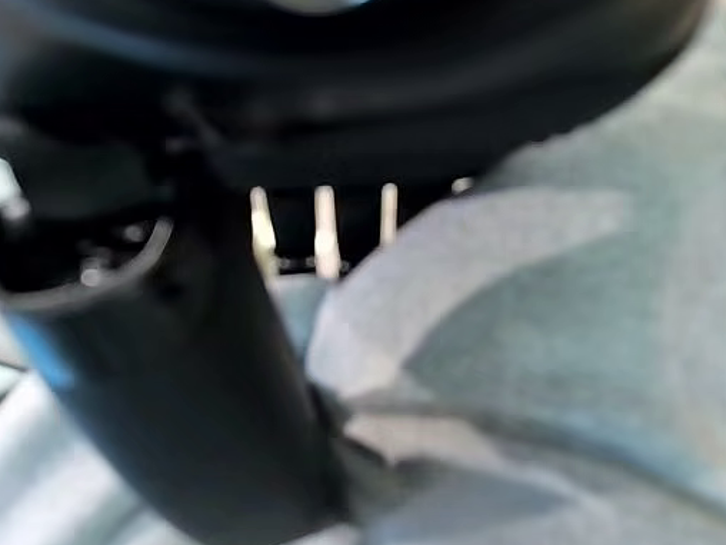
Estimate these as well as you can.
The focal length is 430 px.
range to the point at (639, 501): 8.2 cm
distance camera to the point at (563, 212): 10.7 cm
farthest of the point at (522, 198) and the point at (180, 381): the point at (522, 198)
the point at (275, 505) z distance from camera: 8.5 cm
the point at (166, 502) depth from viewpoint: 7.5 cm
